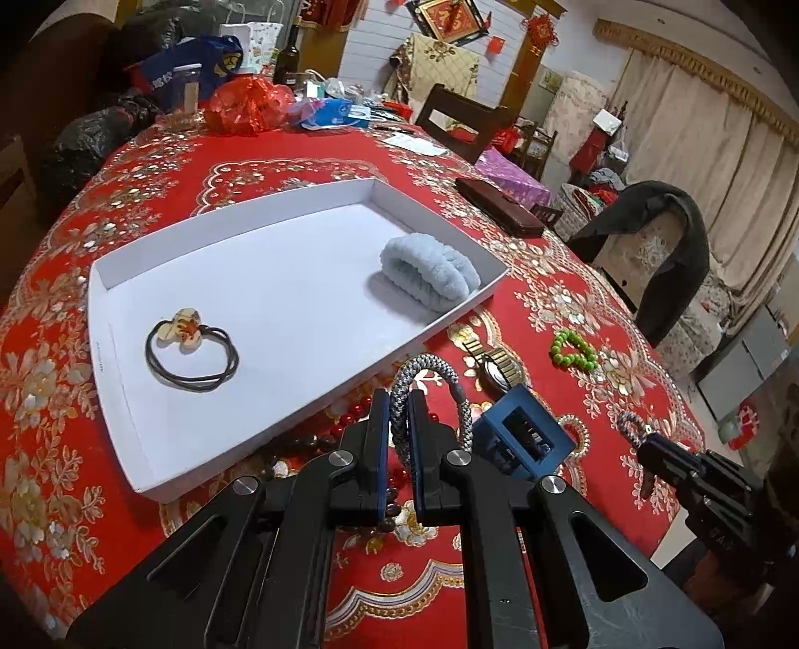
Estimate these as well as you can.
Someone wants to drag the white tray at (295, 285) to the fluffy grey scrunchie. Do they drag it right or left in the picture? right
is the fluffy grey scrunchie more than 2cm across Yep
